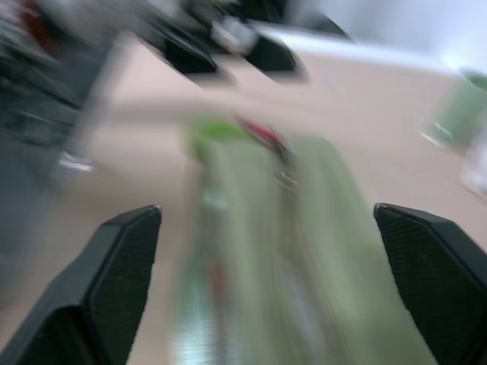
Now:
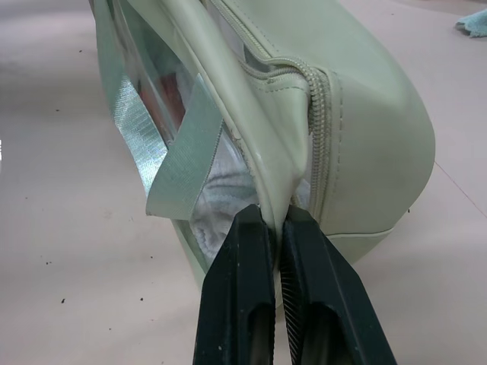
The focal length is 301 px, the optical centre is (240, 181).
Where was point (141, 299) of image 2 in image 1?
out of view
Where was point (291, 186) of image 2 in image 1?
moved
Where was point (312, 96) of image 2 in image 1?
moved
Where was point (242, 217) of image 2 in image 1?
on the gripper
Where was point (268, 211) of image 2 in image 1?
moved
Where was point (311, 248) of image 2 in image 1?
on the gripper
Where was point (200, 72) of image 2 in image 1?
moved
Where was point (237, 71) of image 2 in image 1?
moved
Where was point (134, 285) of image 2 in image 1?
out of view
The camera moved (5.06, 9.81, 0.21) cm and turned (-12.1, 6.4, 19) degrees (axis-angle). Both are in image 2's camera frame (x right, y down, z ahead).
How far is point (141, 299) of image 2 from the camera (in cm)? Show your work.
Same point in image 1: out of view, so can't triangulate
Estimated depth ≈ 19.5 cm
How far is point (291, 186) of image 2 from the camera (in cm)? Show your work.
Same point in image 1: it moved, so can't triangulate
Estimated depth ≈ 8.4 cm
